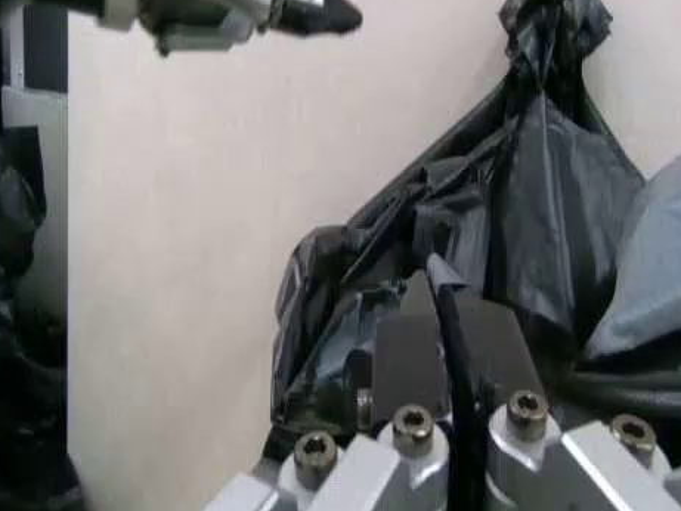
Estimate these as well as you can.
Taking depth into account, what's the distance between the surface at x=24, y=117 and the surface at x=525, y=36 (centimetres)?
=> 96.6 centimetres
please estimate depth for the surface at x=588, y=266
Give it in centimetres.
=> 30.8 centimetres
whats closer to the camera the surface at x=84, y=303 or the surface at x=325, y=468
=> the surface at x=325, y=468
